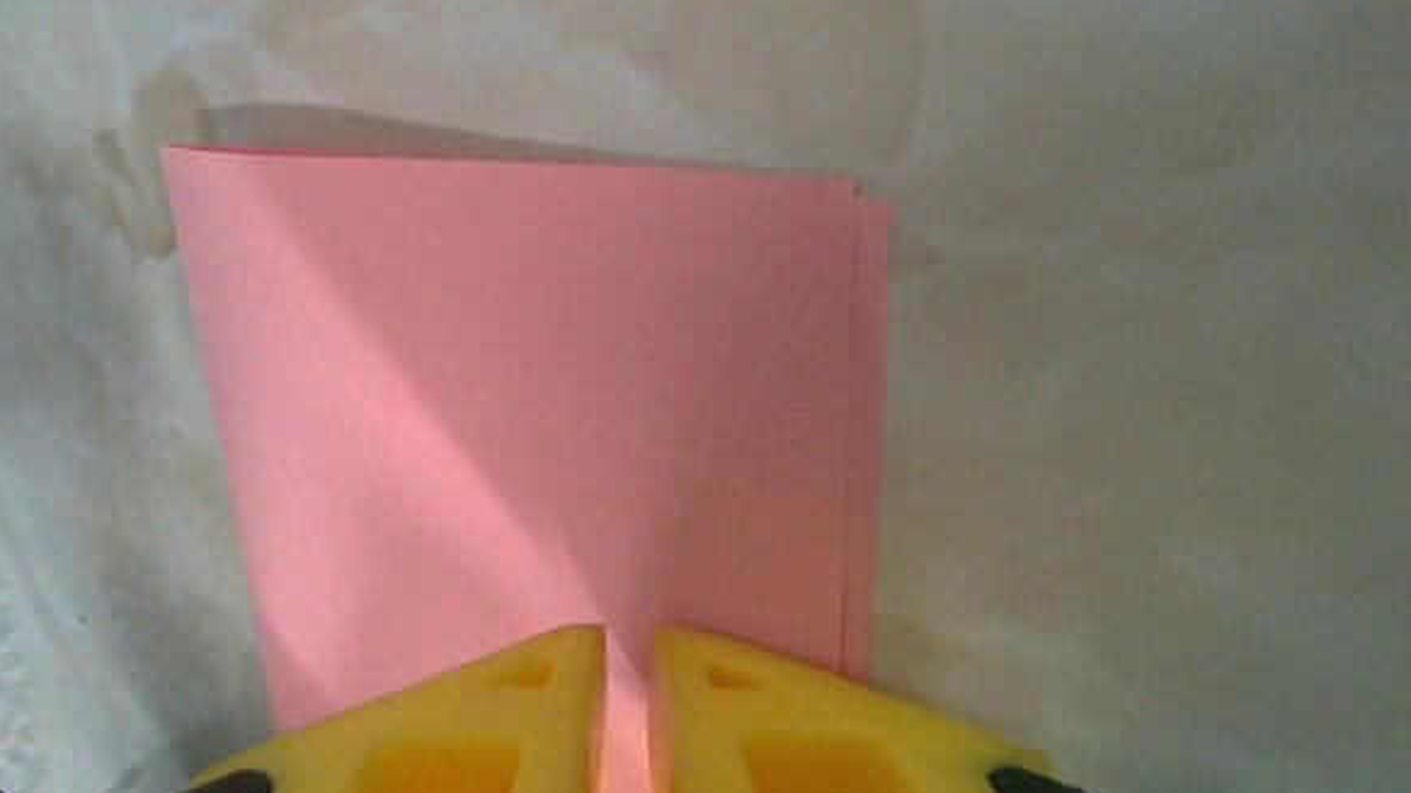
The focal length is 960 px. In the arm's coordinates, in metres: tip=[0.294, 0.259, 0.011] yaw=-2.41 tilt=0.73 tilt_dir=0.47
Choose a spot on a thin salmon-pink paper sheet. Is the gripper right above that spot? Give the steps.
Thin salmon-pink paper sheet: pixel (524, 398)
Going straight down, the gripper lands at: (644, 672)
Offset right in the picture ≈ -0.014 m
Offset up in the picture ≈ 0.026 m
Picture right, in the arm's axes = (cos(yaw), sin(yaw)) = (cos(-2.41), sin(-2.41)) = (-0.744, -0.668)
Picture up, in the arm's axes = (-sin(yaw), cos(yaw)) = (0.668, -0.744)
Move = offset right * picture right + offset up * picture up = -0.014 * (-0.744, -0.668) + 0.026 * (0.668, -0.744) = (0.028, -0.010) m
Goal = tip + move = (0.294, 0.259) + (0.028, -0.010) = (0.322, 0.249) m
Length of the move = sqrt(0.028^2 + (-0.010)^2) = 0.030 m
Lined up (within 0.02 m)? 0.030 >= 0.02, so no
